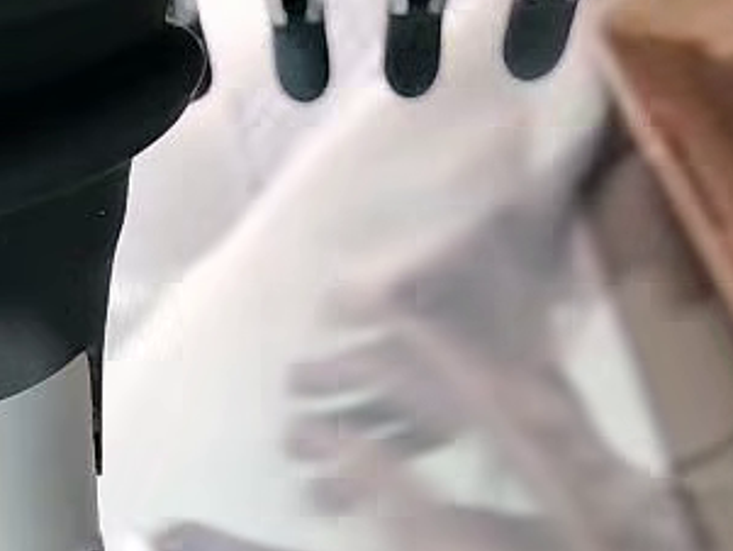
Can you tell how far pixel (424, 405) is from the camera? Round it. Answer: 17 inches
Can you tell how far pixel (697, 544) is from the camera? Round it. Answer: 17 inches
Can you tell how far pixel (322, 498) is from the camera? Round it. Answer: 17 inches
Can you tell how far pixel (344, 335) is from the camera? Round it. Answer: 18 inches
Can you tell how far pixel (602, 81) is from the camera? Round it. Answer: 21 inches
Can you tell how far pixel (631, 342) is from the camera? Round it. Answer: 19 inches
